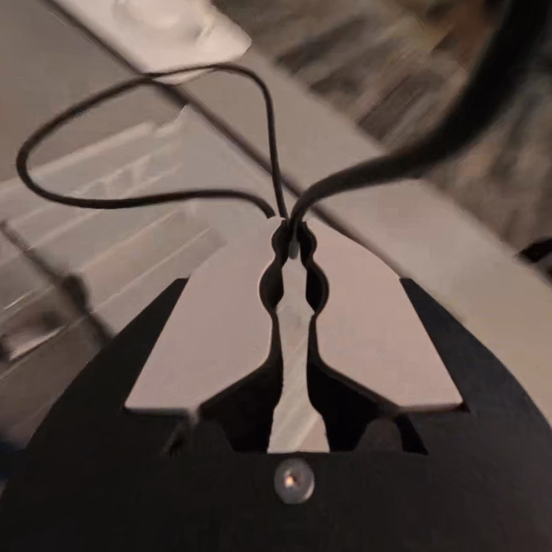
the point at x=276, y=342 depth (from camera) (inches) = 3.1
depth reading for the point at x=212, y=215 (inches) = 13.5
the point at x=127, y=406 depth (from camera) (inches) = 2.7
